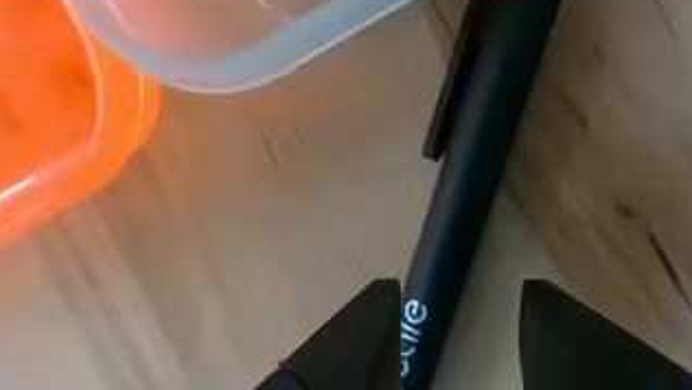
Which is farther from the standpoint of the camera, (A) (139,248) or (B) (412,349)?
(A) (139,248)

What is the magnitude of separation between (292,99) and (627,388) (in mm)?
77

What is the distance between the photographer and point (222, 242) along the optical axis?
0.443 ft

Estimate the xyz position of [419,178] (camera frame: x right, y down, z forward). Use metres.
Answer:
(0.013, -0.003, 0.123)

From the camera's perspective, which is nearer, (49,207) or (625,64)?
(625,64)

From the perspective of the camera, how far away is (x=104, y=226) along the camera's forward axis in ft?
0.462

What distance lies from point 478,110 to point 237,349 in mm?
66

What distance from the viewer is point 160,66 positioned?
0.291ft

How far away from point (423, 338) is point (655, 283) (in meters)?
0.040

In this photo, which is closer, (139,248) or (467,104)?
(467,104)

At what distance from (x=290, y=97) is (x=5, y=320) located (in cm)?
7.8

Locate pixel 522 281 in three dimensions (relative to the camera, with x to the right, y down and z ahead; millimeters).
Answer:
(31, 15, 121)

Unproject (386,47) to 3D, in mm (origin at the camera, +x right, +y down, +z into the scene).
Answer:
(7, -25, 120)

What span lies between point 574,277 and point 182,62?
0.073 meters

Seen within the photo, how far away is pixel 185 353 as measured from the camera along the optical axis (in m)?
0.142

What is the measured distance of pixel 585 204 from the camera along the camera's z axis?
0.116 meters

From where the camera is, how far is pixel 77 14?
92 millimetres

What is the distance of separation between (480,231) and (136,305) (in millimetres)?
70

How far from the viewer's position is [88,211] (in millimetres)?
141

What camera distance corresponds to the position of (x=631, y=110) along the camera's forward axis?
0.111 m

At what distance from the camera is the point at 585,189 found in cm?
11.5
